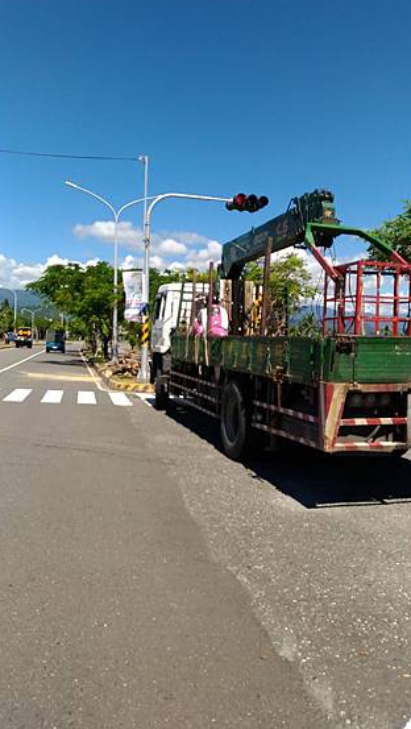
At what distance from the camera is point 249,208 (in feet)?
52.1

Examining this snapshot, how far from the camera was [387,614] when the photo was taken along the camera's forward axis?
3867mm

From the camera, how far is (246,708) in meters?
2.85

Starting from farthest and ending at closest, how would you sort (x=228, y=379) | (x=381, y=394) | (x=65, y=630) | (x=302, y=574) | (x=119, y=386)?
(x=119, y=386) > (x=228, y=379) > (x=381, y=394) > (x=302, y=574) > (x=65, y=630)

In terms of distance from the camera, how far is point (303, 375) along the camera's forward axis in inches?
250

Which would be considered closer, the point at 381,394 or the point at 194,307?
the point at 381,394

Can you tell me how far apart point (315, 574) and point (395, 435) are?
7.55 ft

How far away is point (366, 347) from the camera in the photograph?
5.95 m

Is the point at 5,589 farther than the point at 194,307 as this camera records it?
No

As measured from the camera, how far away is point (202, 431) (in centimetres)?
1154

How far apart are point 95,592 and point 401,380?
366 cm

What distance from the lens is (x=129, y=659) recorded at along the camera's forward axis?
3.25m

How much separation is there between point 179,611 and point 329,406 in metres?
2.72

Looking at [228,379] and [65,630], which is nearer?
[65,630]

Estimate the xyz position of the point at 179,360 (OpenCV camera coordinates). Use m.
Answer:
(-0.52, -0.08, 12.33)

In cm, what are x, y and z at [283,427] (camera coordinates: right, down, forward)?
(92, 74, 711)

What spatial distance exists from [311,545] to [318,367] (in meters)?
1.76

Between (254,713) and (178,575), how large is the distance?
165cm

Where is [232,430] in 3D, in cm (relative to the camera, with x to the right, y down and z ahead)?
(39, 95, 878)

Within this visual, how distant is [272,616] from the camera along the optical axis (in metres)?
3.80

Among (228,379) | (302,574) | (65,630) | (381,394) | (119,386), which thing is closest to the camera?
(65,630)

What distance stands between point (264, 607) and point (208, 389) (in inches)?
254

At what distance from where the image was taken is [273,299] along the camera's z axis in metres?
9.21
